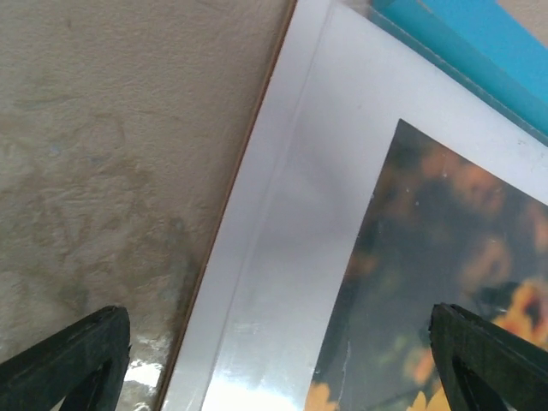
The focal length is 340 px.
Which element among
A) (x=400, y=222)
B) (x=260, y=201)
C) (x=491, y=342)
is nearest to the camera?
(x=491, y=342)

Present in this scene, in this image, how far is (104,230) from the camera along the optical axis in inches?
3.69

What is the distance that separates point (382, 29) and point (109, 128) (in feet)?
0.332

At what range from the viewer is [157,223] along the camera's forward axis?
0.099 metres

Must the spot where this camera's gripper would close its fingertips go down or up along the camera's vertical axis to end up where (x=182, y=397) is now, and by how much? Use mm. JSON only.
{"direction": "down", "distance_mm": 28}

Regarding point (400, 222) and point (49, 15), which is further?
point (400, 222)

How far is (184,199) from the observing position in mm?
102

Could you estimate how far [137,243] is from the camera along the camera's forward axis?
9.7cm

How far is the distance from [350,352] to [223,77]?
111 millimetres

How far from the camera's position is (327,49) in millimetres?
116

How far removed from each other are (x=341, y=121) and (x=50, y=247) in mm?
99

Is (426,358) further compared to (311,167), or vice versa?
(426,358)

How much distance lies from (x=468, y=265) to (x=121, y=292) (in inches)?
5.58

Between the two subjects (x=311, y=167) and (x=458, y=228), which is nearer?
(x=311, y=167)

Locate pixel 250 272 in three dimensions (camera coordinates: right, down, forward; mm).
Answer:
(-8, 22, 112)

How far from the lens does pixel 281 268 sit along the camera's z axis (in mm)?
117

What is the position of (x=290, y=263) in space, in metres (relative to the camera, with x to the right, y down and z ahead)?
(0.005, 0.020, 0.118)

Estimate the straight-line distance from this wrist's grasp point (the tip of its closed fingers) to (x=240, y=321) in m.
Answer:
0.022

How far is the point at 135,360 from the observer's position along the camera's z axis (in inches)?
3.94

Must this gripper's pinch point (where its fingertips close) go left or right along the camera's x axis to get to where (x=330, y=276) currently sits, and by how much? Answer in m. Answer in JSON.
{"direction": "right", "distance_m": 0.020}

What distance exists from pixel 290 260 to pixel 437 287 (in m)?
0.071

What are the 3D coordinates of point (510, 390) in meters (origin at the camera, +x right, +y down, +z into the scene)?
(0.045, 0.035, 0.063)

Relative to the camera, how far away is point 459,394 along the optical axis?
81 mm

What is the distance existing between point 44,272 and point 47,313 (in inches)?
0.45

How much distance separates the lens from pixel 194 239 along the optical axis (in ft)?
0.342

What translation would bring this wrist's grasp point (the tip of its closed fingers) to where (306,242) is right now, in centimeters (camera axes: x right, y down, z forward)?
(1.0, -2.1, 2.5)

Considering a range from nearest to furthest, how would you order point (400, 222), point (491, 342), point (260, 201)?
point (491, 342) → point (260, 201) → point (400, 222)
